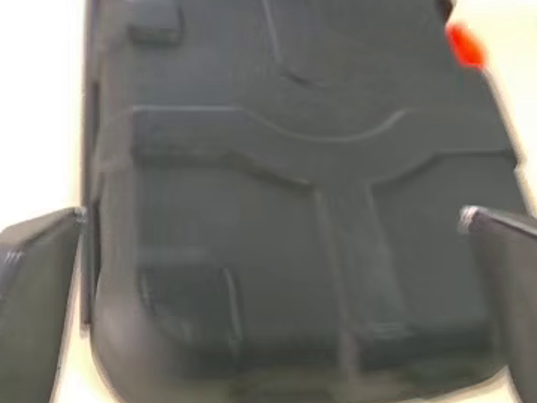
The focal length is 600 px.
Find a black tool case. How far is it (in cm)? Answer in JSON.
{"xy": [293, 137], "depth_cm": 17.9}
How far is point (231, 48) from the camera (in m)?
0.20
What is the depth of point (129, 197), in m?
0.16
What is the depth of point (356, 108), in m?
0.18
